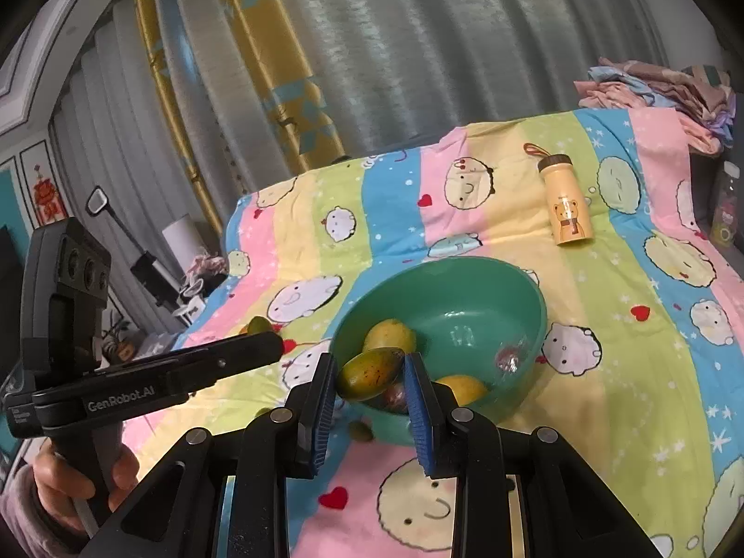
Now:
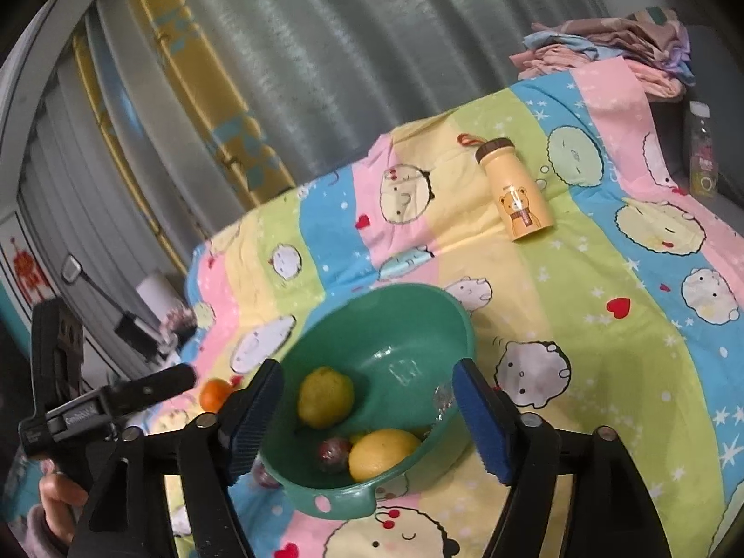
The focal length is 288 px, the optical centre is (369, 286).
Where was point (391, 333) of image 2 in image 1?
[456, 298]
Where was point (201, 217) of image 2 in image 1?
[244, 171]
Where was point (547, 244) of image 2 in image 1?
[586, 252]
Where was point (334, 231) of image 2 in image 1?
[396, 203]
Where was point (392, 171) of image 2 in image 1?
[462, 161]
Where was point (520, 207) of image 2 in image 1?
[569, 216]
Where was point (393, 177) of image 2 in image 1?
[462, 166]
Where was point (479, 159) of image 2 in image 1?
[541, 169]
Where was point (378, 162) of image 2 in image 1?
[449, 150]
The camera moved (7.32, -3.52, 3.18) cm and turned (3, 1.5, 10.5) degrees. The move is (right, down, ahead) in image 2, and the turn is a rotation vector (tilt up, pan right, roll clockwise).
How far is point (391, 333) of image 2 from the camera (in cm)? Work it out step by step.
Match in image 1: (456, 298)
Lens distortion: small
Corrected for the turn = (456, 298) rotated by (-3, -1.5, -10.5) degrees = (450, 298)
Parallax in x = 450 - 391 = 59 px
Pixels from centre = 450 - 369 = 81 px
Depth = (focal length · move right - pixels from centre · move ahead) / parallax = (288 · 7.32 - 81 · 3.18) / 59 = (2108.16 - 257.58) / 59 = 1850.58 / 59 = 31.4 cm
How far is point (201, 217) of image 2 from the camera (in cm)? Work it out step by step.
Match in image 1: (244, 171)
Lens distortion: too large to triangulate
Depth ≈ 100.6 cm
